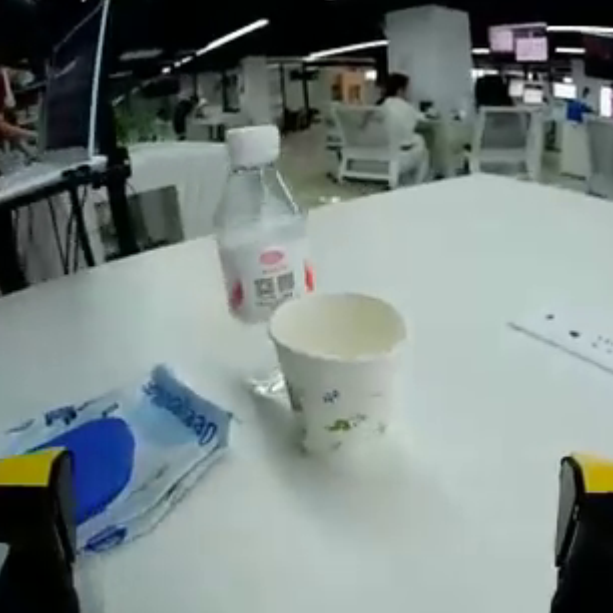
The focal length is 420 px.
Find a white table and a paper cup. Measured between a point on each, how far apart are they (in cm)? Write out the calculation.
White table: at (497, 467), depth ≈ 20.5 cm
Paper cup: at (339, 363), depth ≈ 18.6 cm
Gap across the image ≈ 11.7 cm
Depth gap = 20.5 − 18.6 = 1.9 cm
Distance = √(gap across the image² + depth gap²) = √(11.7² + 1.9²) = 11.9 cm
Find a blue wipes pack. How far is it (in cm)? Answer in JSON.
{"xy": [79, 463], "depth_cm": 20.9}
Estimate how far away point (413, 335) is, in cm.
34.4
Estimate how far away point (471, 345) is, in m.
0.32
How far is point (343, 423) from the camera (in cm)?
20.5
